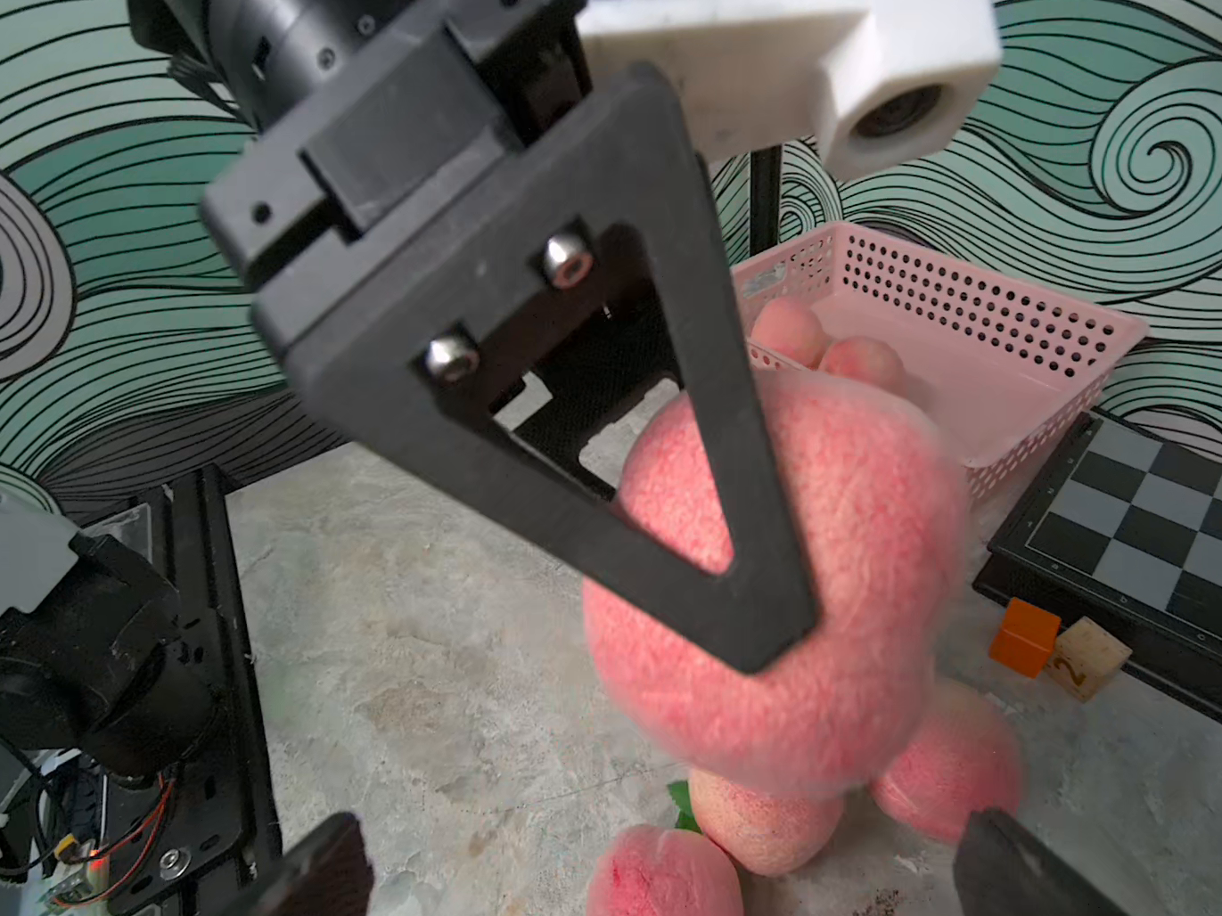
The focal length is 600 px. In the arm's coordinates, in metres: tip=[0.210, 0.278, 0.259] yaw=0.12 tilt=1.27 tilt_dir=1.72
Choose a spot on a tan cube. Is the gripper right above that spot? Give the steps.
Tan cube: pixel (1087, 657)
Spot straight below the gripper: below the picture
Gap right in the picture: about 0.234 m
Gap up in the picture: about 0.165 m
Picture right, in the arm's axes = (cos(yaw), sin(yaw)) = (cos(0.12), sin(0.12)) = (0.993, 0.120)
Picture up, in the arm's axes = (-sin(yaw), cos(yaw)) = (-0.120, 0.993)
Move = gap right * picture right + gap up * picture up = 0.234 * (0.993, 0.120) + 0.165 * (-0.120, 0.993) = (0.213, 0.192) m
Target = tip + move = (0.210, 0.278) + (0.213, 0.192) = (0.423, 0.470) m
Length of the move = sqrt(0.213^2 + 0.192^2) = 0.287 m
Lined up (within 0.02 m)? 0.287 >= 0.02, so no
